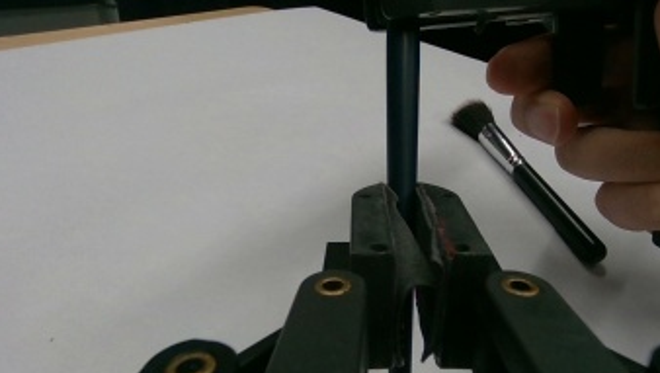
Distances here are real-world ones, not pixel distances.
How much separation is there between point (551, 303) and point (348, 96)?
0.286 meters

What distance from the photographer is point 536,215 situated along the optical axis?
22.6 centimetres

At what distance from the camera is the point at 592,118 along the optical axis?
0.153 meters

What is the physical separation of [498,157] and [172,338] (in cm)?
21.2

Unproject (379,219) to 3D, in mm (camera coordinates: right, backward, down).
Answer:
(10, -84, 7)

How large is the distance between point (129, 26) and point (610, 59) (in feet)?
1.528

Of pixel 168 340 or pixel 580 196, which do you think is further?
pixel 580 196

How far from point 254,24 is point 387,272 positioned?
1.477 feet

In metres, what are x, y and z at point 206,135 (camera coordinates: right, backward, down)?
(-0.074, -0.263, -0.030)

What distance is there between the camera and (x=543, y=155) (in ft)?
0.945

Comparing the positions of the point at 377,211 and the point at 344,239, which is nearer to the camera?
the point at 377,211

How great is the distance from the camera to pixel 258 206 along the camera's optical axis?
0.211 meters

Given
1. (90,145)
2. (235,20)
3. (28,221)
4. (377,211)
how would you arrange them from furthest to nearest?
(235,20), (90,145), (28,221), (377,211)

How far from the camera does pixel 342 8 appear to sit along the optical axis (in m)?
1.418

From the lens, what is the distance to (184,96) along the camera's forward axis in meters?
0.306

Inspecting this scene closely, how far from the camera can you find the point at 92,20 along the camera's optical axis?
1561 mm

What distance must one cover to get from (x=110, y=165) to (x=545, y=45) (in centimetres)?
21.0

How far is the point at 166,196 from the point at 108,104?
112mm

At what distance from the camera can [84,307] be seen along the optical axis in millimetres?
154

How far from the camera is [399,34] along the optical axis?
0.091 meters

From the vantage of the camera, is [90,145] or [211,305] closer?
[211,305]

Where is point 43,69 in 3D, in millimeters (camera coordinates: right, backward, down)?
(-202, -317, -83)

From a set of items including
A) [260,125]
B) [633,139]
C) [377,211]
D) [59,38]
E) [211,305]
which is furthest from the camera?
[59,38]
